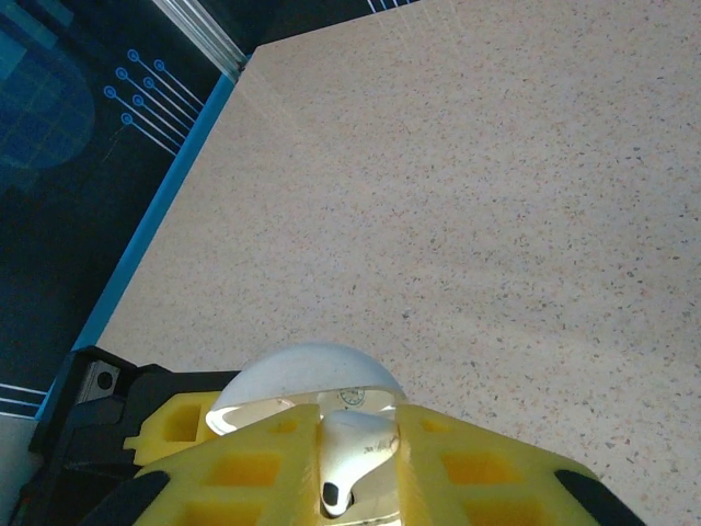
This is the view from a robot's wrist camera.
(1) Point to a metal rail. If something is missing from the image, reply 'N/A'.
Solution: column 203, row 27
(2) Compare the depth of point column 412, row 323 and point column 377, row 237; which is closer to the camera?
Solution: Point column 412, row 323.
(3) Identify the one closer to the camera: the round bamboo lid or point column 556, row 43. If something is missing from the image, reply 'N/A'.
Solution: N/A
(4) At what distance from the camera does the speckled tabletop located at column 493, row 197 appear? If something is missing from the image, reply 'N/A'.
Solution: Around 37.3 centimetres.
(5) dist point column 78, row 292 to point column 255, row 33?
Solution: Around 52.0 centimetres.
